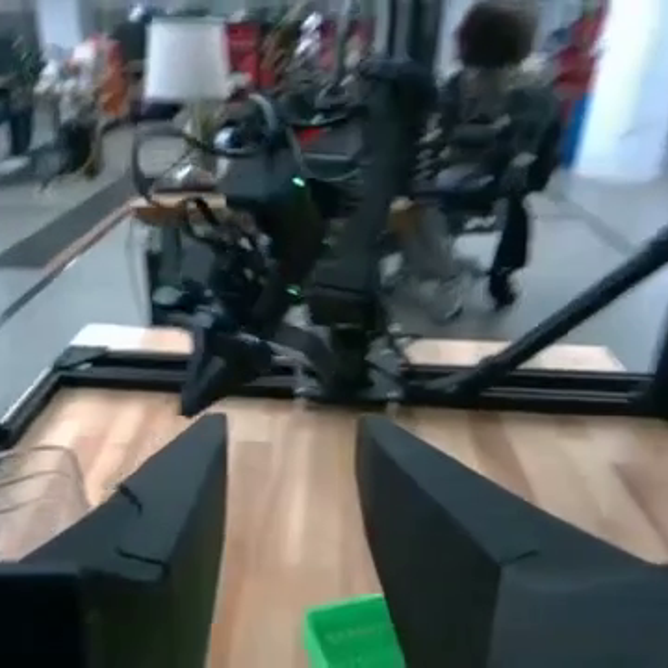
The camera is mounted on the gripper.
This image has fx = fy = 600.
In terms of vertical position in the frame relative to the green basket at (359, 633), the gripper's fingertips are further up.
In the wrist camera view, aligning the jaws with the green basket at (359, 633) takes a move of 6.3 cm right and 25.5 cm down.
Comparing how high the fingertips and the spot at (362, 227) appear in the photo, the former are lower.
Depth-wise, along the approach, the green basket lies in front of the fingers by 20.1 cm.
